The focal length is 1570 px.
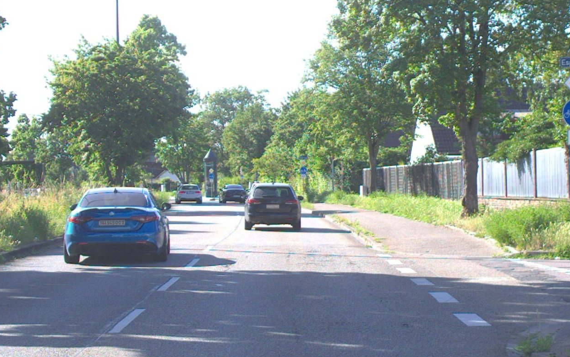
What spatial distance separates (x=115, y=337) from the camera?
51.4 ft

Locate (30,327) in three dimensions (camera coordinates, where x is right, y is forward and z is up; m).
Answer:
(-2.76, 17.01, -1.60)

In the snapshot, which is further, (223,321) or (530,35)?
(530,35)

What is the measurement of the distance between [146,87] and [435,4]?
39969 millimetres

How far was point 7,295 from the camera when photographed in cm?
2167

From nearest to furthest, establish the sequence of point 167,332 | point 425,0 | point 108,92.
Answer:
1. point 167,332
2. point 425,0
3. point 108,92

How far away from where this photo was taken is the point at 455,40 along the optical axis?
40.4 m

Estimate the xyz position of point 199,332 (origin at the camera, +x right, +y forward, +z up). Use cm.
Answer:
(-88, 1615, -157)

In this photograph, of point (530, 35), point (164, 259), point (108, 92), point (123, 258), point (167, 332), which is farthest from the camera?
point (108, 92)

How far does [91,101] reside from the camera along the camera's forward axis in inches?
3093

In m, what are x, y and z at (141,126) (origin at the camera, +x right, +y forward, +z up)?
(-7.09, 77.81, 2.57)

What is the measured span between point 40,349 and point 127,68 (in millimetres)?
63158

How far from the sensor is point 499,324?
1686 cm

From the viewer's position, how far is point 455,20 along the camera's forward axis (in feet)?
130

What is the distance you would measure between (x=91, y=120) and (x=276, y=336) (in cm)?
6449

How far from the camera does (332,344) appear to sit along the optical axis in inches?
593

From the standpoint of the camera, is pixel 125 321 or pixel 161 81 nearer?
pixel 125 321

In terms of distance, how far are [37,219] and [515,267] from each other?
46.3 ft

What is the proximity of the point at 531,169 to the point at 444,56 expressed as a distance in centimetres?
1542

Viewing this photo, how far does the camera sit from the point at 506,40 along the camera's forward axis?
41.7m

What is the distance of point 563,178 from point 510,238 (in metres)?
18.9

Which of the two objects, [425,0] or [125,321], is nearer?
[125,321]

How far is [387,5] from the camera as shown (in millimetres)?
44615
